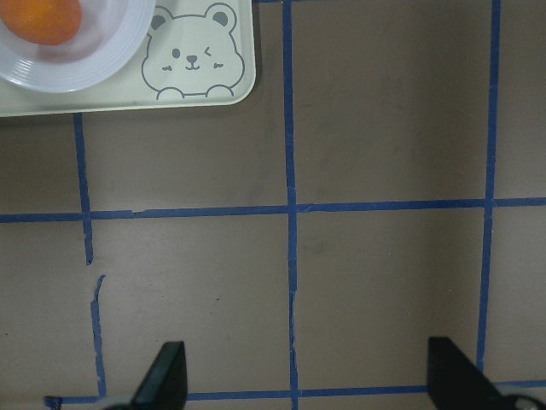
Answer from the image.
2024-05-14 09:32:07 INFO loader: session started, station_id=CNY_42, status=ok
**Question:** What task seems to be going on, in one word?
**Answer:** manipulation

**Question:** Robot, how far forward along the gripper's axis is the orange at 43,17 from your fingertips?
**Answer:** ~10.2 in.

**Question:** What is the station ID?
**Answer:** CNY_42

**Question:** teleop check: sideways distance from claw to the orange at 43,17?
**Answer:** Left 9.6 in.

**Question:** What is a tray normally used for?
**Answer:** carrying or serving items

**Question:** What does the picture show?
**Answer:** A robot gripper's dark fingertips are over a brown surface marked with a blue tape grid, with an orange object in a white dish on a bear-print tray in the top left corner.

